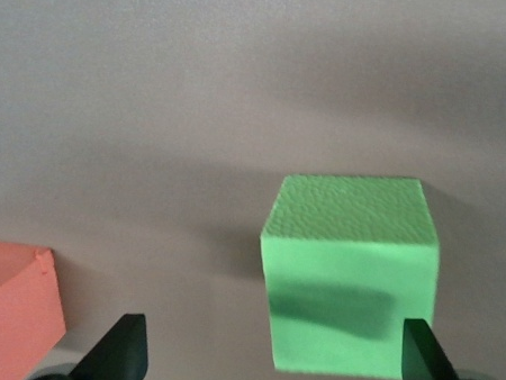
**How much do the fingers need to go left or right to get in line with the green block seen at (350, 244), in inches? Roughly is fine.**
Right: 1 in

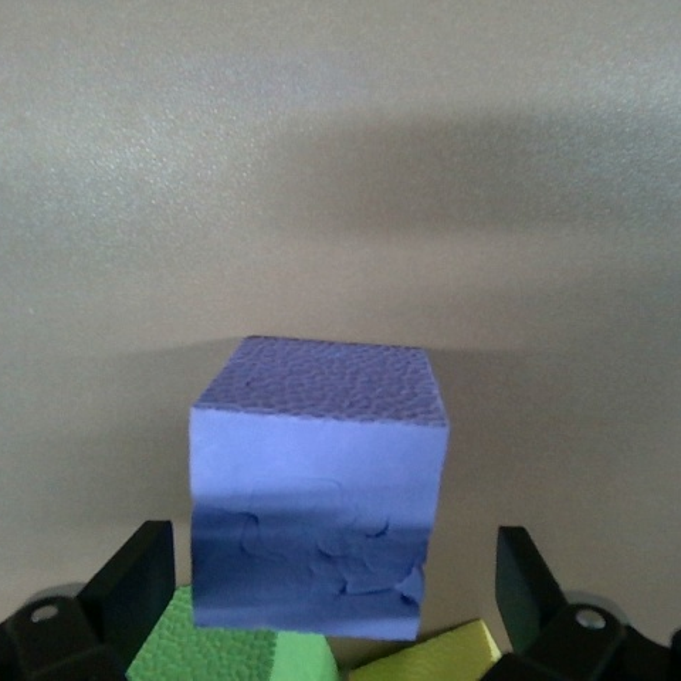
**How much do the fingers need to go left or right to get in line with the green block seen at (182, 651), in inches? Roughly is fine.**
Left: 2 in

